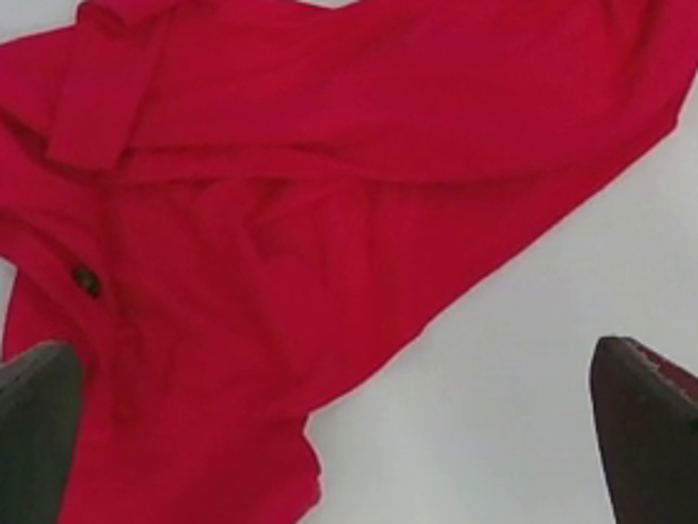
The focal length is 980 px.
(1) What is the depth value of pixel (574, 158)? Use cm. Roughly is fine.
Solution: 61 centimeters
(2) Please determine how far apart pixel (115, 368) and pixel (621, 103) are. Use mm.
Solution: 352 millimeters
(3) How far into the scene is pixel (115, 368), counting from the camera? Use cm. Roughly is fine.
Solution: 56 centimeters
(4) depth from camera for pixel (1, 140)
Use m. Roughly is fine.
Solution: 0.56 meters
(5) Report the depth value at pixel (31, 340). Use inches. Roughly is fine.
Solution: 22 inches
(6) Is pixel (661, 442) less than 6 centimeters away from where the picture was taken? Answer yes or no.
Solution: no
